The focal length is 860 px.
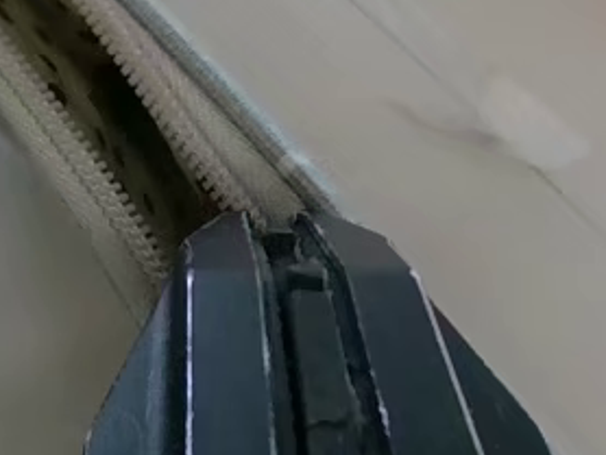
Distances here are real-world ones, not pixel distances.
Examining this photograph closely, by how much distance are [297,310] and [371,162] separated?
19.4 centimetres

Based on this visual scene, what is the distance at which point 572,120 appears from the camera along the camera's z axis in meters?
0.31

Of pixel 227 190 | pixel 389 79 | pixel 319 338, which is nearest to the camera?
pixel 319 338

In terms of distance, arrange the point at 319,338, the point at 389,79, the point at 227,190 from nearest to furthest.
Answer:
the point at 319,338
the point at 227,190
the point at 389,79

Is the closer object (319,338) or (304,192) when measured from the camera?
(319,338)

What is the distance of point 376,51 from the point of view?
30.0 cm

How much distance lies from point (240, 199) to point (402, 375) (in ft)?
0.13

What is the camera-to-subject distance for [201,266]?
7.8cm

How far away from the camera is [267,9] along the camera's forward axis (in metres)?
0.29

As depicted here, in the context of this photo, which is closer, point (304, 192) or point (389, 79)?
point (304, 192)

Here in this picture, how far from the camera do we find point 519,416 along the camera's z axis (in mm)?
69

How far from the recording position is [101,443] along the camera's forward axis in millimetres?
64

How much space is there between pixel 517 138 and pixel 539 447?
0.24 meters

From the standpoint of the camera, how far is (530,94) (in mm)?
316

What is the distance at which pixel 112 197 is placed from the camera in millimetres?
104

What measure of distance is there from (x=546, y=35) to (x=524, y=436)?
0.30m

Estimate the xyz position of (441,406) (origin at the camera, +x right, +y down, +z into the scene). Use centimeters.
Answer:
(1.0, 1.3, 6.7)

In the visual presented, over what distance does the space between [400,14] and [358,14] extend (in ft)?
0.06

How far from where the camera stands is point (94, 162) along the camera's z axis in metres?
0.11

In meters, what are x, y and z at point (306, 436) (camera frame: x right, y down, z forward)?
(0.000, 0.015, 0.064)

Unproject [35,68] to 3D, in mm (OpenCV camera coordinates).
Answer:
(-36, -22, 112)
